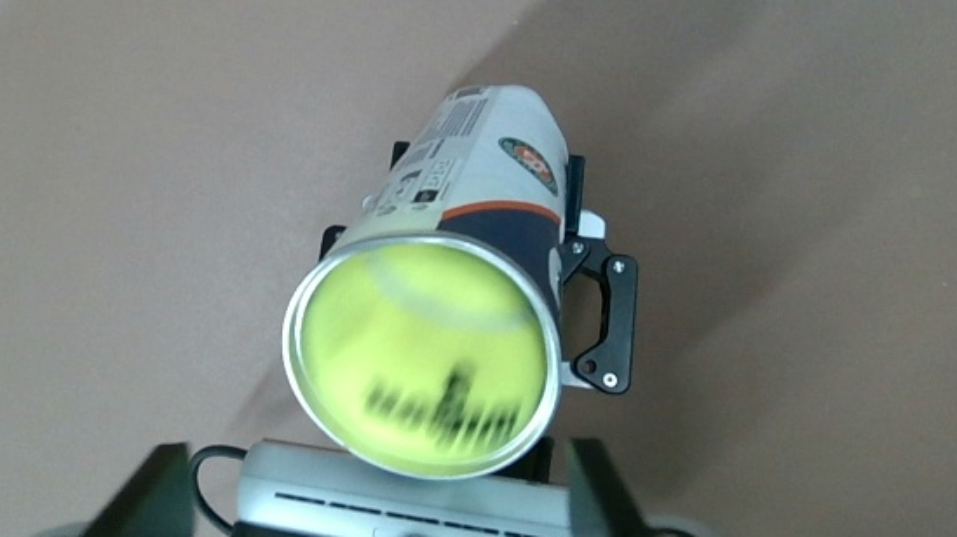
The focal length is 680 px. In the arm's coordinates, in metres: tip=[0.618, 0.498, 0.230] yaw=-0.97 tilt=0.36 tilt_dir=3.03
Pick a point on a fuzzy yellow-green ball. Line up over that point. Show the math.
Fuzzy yellow-green ball: at (422, 354)
Going straight down, the gripper lands at: (411, 383)
Error right in the image ≈ 0.003 m
Error up in the image ≈ 0.008 m
Image right, in the arm's axes = (cos(yaw), sin(yaw)) = (cos(-0.97), sin(-0.97)) = (0.565, -0.825)
Image up, in the arm's axes = (-sin(yaw), cos(yaw)) = (0.825, 0.565)
Move = error right * image right + error up * image up = 0.003 * (0.565, -0.825) + 0.008 * (0.825, 0.565) = (0.008, 0.002) m
Goal = tip + move = (0.618, 0.498) + (0.008, 0.002) = (0.626, 0.500) m
Distance to move = sqrt(0.008^2 + 0.002^2) = 0.008 m
Lined up before moving (within 0.02 m)? 0.008 < 0.02, so yes
